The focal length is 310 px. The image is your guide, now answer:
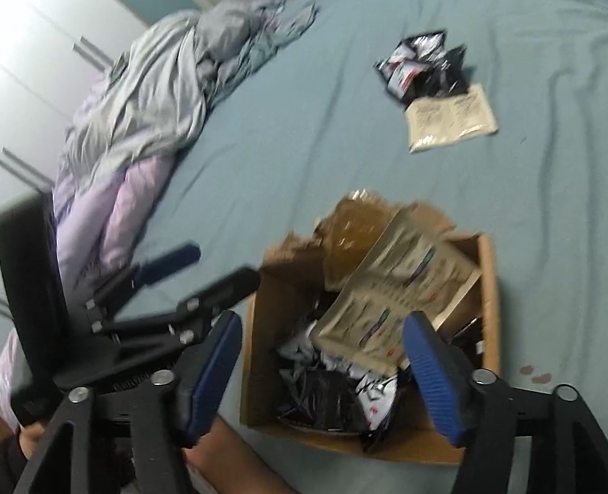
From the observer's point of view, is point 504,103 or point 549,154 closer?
point 549,154

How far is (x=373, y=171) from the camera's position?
31.2cm

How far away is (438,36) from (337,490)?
0.499 m

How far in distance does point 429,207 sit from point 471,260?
45 millimetres

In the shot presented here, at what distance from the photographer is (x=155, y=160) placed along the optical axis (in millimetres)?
621

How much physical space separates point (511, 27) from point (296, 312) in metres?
0.452

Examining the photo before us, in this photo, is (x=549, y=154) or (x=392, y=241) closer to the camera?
(x=392, y=241)

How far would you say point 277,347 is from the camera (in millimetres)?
244

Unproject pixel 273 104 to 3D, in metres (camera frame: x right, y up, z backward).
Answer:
(-0.056, 0.251, -0.508)

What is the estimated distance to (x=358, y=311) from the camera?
0.181 meters

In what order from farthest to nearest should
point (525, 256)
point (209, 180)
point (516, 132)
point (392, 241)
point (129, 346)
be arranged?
point (209, 180) > point (516, 132) > point (525, 256) > point (392, 241) > point (129, 346)

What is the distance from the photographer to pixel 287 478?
224 mm

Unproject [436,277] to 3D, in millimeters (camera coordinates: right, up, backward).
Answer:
(78, -19, -172)

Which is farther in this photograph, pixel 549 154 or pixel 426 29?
pixel 426 29

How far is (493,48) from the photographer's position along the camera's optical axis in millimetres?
276

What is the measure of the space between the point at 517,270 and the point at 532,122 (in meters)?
0.151

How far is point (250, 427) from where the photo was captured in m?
0.206

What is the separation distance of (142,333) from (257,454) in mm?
201

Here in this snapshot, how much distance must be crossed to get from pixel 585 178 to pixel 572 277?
89mm

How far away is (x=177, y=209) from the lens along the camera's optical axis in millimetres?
554

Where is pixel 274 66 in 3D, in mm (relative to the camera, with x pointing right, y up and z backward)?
(-72, 399, -606)

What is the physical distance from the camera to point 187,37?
67.5 cm

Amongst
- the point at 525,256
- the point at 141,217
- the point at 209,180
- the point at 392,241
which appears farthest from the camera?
the point at 141,217
